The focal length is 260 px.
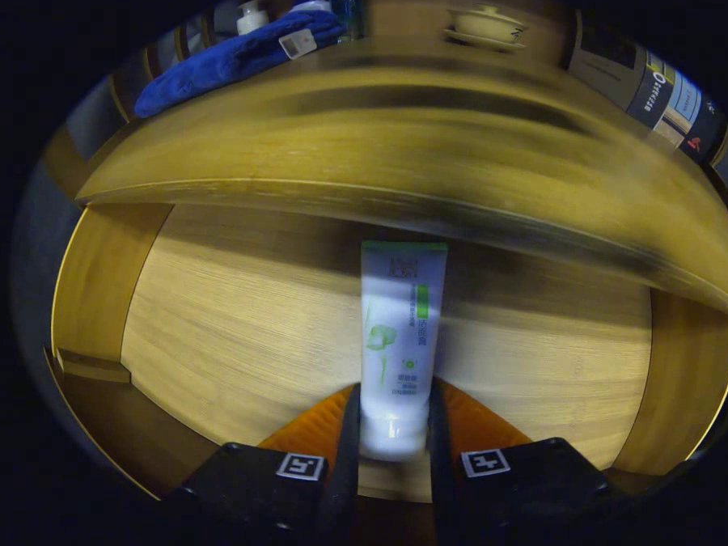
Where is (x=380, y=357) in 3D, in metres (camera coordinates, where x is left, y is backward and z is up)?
(-0.007, -0.120, -0.046)

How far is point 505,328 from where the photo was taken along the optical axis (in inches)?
5.57

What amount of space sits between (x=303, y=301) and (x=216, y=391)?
4.55 inches

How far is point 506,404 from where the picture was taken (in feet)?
0.437

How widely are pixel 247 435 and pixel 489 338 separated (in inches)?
7.89

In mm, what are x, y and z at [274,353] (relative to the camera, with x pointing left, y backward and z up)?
(63, -169, -62)

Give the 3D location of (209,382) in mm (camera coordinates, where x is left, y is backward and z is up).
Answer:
(126, -168, -96)

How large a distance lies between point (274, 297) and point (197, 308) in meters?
0.072

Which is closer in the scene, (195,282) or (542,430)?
(542,430)

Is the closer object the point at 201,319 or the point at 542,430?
the point at 542,430

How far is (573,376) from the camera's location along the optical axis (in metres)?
0.129

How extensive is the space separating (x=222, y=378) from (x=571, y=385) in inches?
10.20

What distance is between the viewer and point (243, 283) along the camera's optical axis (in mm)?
179

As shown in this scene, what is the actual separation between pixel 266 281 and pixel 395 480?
19.8 centimetres

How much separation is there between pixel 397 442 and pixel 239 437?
0.454ft

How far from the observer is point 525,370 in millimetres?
135

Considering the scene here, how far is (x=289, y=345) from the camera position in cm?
16.9

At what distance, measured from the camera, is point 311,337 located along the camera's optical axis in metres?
0.169

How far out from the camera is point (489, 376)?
13.8 centimetres

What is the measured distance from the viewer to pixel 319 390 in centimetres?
16.2
